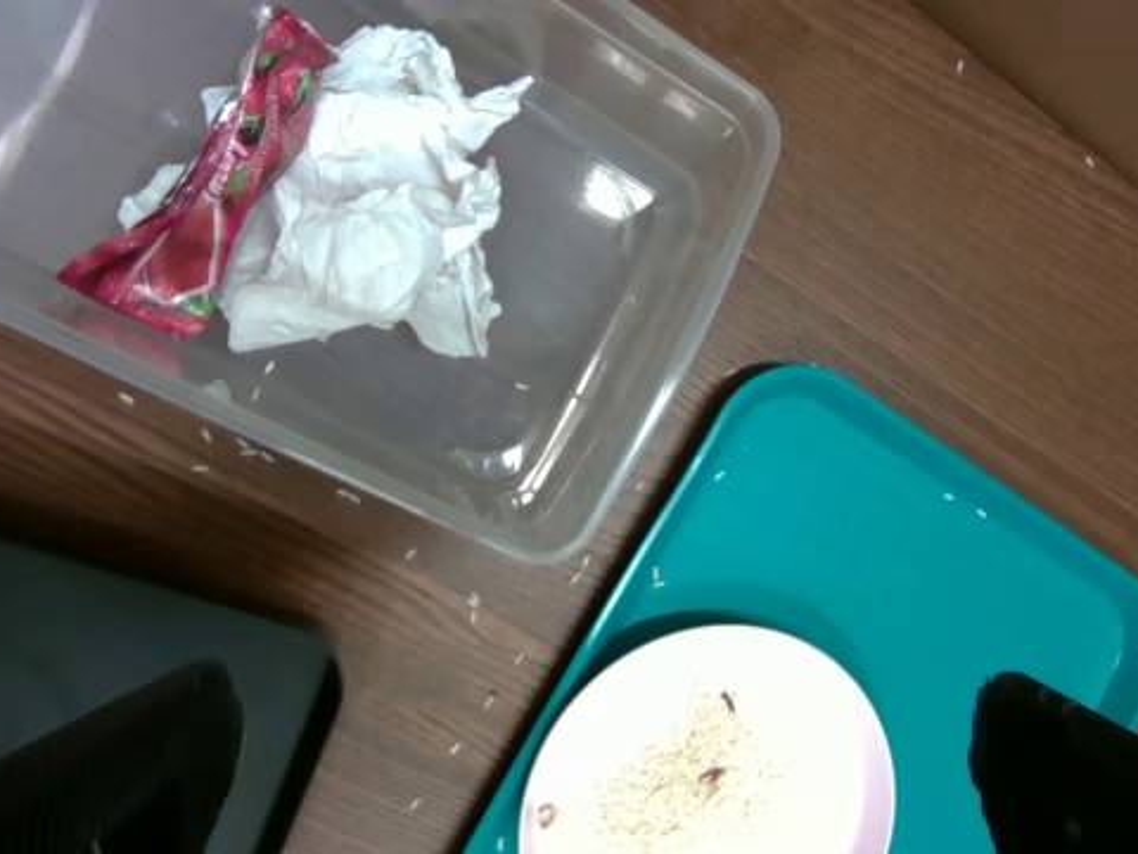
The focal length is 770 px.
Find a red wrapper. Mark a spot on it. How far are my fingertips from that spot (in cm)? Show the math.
Where the fingertips would meet: pixel (602, 701), depth ≈ 9.5 cm
Red wrapper: pixel (150, 273), depth ≈ 29.2 cm
Forward = object depth - fingertip depth = 29.2 - 9.5 = 19.7 cm
Right of the fingertips ≈ -17.5 cm
Down from the fingertips ≈ -9.3 cm
Distance = sqrt(forward^2 + right^2 + down^2) = sqrt(19.7^2 + (-17.5)^2 + (-9.3)^2) = 27.9 cm
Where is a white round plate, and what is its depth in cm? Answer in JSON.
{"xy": [800, 700], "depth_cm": 38.4}
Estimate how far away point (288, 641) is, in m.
0.34
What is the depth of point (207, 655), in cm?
32.8
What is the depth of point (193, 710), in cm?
8.5
